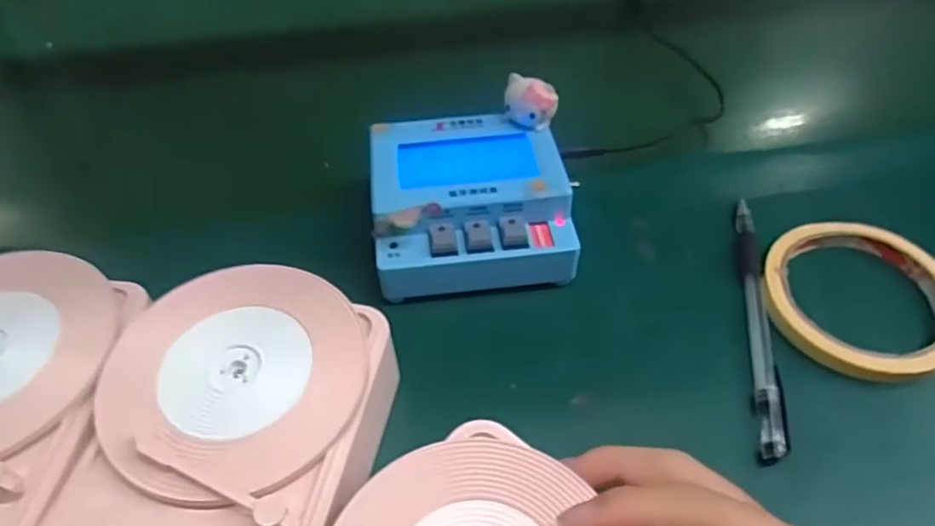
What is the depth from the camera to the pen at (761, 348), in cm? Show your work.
Edges: (745, 200), (773, 464)
Real size across the view ≈ 13.2 cm
Size in pixels = √((773 - 745)² + (464 - 200)²) = 265 px
Focal length ≈ 620 px
Depth = focal length · real size / size in pixels = 620 · 13.2 / 265 = 30.9 cm
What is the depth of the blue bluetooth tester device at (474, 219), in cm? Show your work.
Edges: (371, 208), (572, 208)
Real size across the view ≈ 11.0 cm
Size in pixels = 572 - 371 = 201 px
Depth = focal length · real size / size in pixels = 620 · 11.0 / 201 = 33.9 cm
